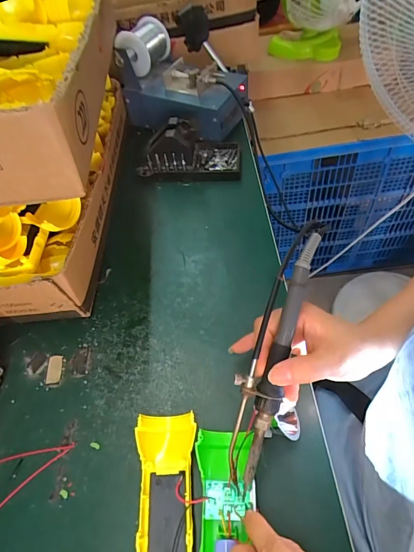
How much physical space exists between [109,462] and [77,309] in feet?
0.51

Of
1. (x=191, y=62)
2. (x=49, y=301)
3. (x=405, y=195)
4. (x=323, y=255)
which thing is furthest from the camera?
(x=323, y=255)

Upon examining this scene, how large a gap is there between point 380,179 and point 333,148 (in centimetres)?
18.9

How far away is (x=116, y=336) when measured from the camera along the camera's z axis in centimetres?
39.3

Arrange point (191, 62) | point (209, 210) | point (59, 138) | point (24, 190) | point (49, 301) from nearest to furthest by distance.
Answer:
1. point (59, 138)
2. point (24, 190)
3. point (49, 301)
4. point (209, 210)
5. point (191, 62)

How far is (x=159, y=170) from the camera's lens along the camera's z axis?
530 mm

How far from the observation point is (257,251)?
1.501 feet

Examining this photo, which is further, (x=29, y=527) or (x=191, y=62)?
(x=191, y=62)

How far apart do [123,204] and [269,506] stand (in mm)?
406

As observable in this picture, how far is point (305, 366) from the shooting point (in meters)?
0.26

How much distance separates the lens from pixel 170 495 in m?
0.29

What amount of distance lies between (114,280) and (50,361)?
116mm

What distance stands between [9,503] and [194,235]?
0.34 m

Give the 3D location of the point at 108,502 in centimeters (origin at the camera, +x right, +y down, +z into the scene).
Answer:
(-8.4, 19.3, 30.2)

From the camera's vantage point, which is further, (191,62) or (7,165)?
(191,62)

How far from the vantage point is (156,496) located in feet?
0.96

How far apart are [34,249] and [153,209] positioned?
7.71 inches

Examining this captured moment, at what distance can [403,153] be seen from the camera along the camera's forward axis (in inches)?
34.43

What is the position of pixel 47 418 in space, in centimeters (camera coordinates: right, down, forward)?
(-15.6, 14.0, 34.5)

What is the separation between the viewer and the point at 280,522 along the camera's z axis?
10.97 inches

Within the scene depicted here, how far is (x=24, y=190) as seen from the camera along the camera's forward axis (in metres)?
0.26

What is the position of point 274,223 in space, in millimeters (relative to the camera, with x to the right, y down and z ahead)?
(202, -156, 1037)

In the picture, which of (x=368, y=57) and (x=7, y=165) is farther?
(x=368, y=57)
